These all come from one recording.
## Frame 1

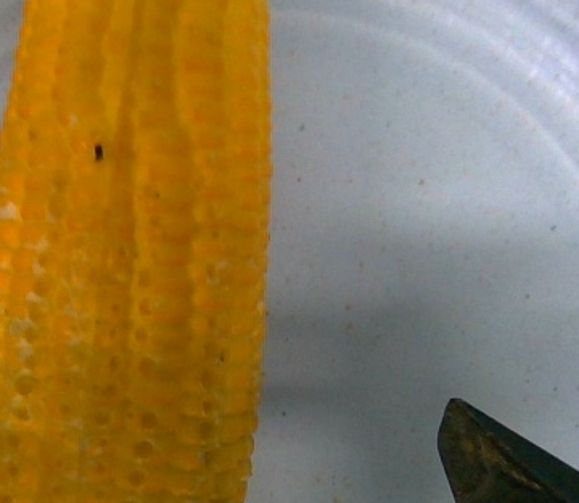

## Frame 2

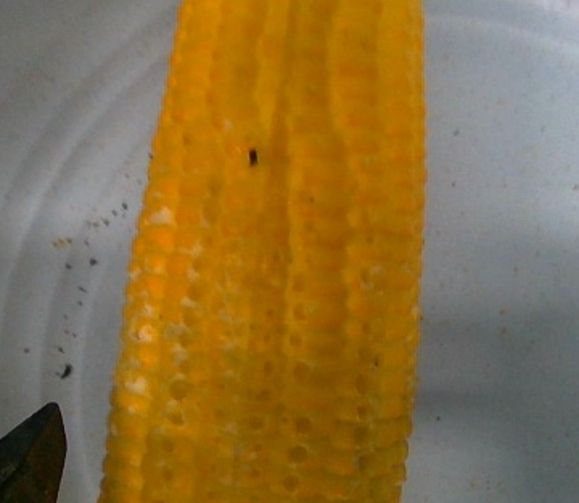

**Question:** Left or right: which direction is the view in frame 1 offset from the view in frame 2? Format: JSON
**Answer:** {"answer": "right"}

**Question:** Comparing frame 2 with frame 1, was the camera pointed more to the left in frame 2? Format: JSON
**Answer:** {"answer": "yes"}

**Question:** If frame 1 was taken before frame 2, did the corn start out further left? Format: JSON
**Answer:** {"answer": "yes"}

